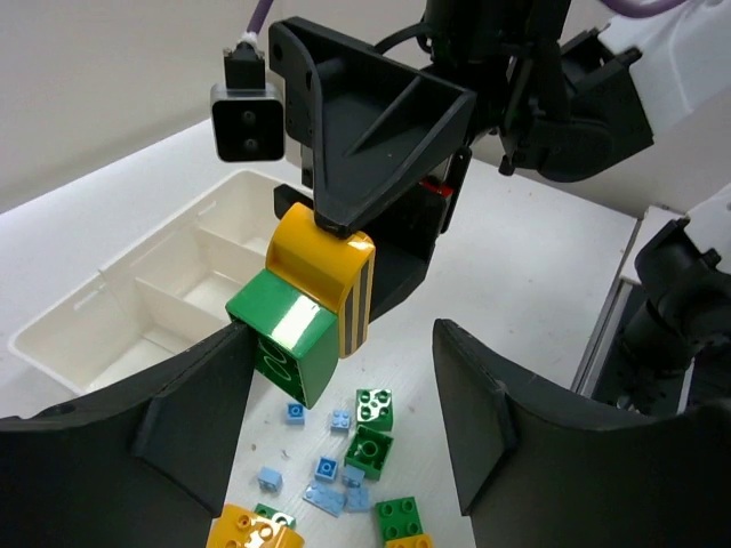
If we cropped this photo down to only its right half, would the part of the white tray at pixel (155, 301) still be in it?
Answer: No
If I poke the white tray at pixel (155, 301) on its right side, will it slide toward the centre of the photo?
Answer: No
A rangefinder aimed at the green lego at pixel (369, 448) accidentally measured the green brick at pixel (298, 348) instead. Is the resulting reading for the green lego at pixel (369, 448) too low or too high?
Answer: Too low
